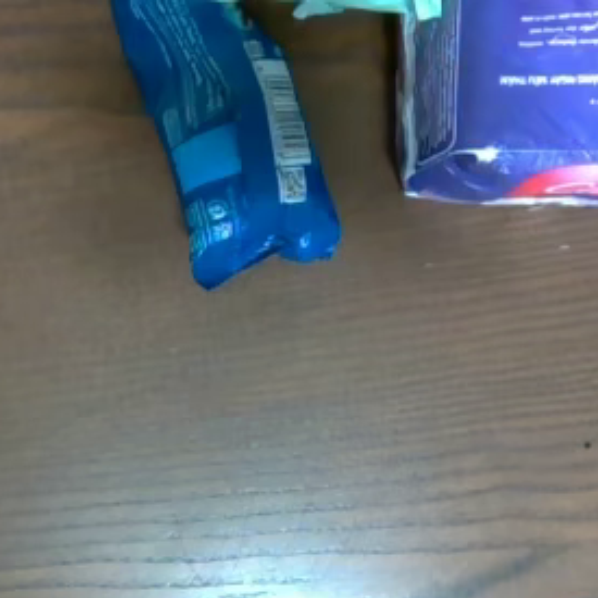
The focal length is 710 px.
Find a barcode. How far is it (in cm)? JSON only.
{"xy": [279, 90], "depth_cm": 23.2}
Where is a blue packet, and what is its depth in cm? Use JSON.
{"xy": [205, 61], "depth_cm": 23.3}
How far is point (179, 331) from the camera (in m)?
0.272
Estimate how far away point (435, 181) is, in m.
0.236
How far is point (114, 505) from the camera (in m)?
0.277
